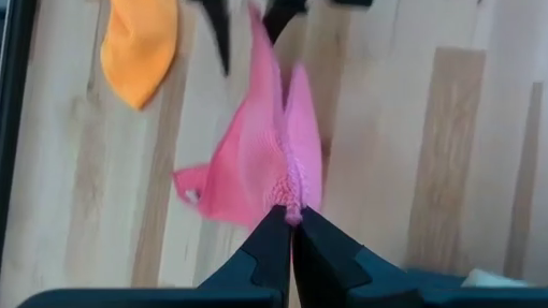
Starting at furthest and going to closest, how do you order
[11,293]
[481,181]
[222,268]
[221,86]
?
[11,293] → [221,86] → [481,181] → [222,268]

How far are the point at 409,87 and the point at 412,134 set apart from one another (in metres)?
0.048

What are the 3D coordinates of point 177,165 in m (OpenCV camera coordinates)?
(-0.112, 0.014, 0.400)

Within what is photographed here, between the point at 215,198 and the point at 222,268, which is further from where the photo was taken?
the point at 215,198

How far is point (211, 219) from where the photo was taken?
0.391 metres

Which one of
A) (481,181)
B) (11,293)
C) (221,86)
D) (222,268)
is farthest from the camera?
(11,293)

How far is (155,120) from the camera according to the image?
406mm

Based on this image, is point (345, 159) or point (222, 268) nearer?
point (222, 268)

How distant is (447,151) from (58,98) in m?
0.458

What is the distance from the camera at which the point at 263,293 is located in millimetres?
35

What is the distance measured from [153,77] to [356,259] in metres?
0.379

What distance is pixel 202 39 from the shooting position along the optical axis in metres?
0.399

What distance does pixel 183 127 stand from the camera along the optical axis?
40.0cm

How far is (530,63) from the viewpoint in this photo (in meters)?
0.344

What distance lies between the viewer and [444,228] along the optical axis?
0.352m

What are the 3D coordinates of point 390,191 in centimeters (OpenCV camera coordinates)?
(11.8, 3.9, 36.1)

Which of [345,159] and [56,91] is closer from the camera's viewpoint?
[345,159]

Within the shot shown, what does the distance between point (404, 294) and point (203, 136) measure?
370 mm

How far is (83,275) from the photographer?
0.416 metres

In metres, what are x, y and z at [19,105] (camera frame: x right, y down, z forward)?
(-0.332, -0.063, 0.434)

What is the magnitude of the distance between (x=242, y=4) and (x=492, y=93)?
0.276 m

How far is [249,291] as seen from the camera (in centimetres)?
3.5

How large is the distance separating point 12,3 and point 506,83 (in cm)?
57.4
